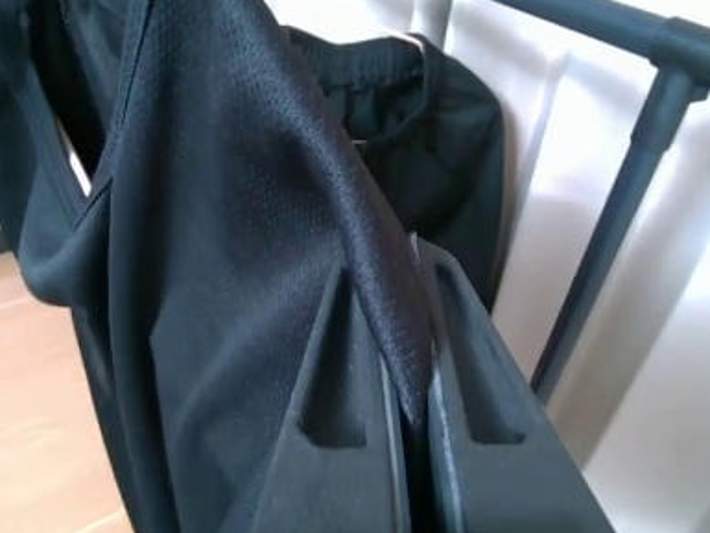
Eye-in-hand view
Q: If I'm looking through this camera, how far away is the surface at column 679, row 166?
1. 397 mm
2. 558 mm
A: 2. 558 mm
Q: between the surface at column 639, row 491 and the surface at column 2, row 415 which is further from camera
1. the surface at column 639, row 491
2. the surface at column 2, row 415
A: 2. the surface at column 2, row 415
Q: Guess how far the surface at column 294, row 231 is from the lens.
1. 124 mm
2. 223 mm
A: 1. 124 mm
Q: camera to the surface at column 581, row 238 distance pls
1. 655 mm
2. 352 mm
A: 1. 655 mm
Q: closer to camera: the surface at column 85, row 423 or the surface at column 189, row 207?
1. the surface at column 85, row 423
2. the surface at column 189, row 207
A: 2. the surface at column 189, row 207
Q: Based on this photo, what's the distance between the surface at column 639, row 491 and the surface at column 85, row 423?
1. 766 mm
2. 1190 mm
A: 2. 1190 mm
